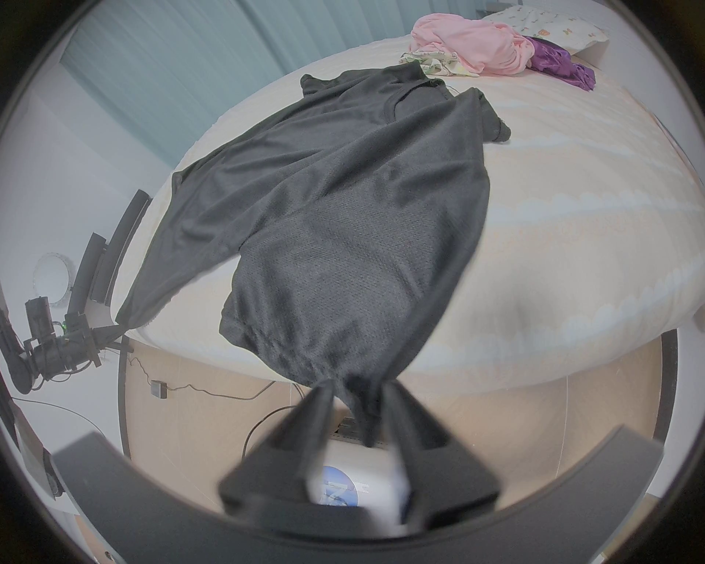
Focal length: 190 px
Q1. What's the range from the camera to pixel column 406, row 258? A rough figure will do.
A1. 0.10 m.

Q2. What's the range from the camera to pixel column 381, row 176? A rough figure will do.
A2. 0.13 m.

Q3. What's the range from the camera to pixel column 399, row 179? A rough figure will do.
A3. 0.13 m.

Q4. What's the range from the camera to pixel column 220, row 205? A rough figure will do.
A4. 0.21 m.

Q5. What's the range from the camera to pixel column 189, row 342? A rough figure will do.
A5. 0.16 m.

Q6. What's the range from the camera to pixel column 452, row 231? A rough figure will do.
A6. 0.10 m.

